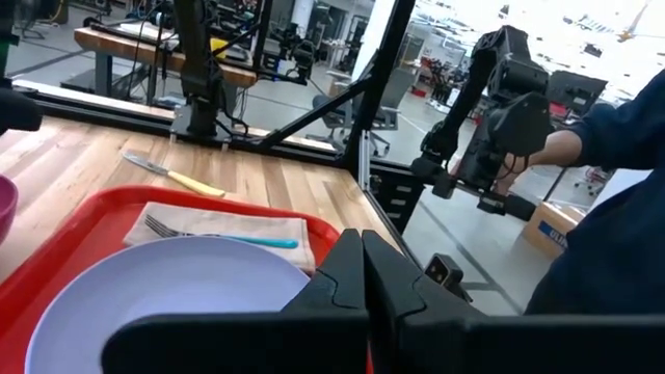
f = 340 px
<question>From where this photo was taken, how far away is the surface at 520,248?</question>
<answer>2.84m from the camera.</answer>
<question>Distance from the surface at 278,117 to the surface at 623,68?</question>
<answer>Around 3.91m.</answer>
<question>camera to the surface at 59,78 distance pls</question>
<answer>Looks like 3.09m.</answer>
